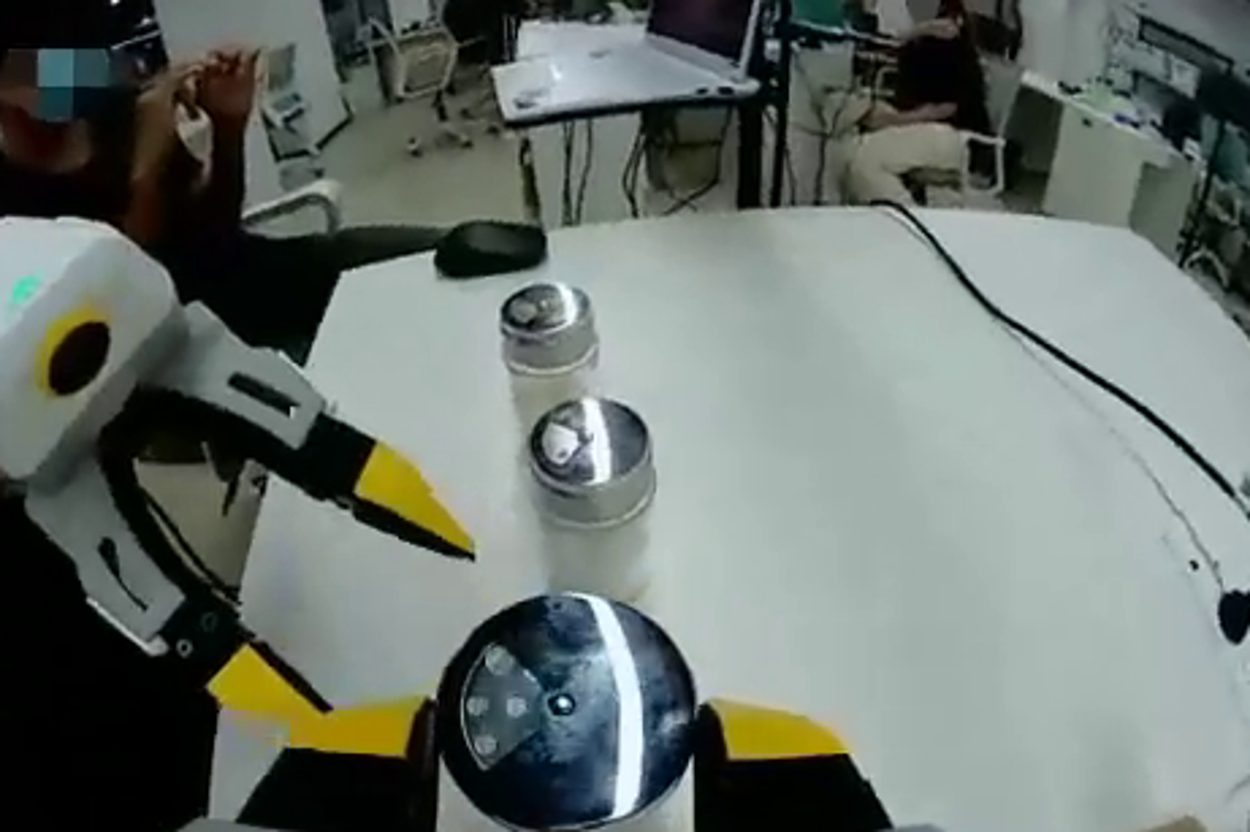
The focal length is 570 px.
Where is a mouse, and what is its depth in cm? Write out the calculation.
Pixel: (478, 247)
Edges: (434, 255), (547, 239)
Apparent span = √((547 - 434)² + (255 - 239)²) = 114 px
Actual span ≈ 10.0 cm
Depth = focal length · actual span / apparent span = 570 · 10.0 / 114 = 50.0 cm
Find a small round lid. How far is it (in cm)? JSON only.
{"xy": [568, 700], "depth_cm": 11.1}
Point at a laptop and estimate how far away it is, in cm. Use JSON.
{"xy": [690, 55], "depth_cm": 56.4}
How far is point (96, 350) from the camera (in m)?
0.110
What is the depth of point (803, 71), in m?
1.521
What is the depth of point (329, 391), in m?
0.389
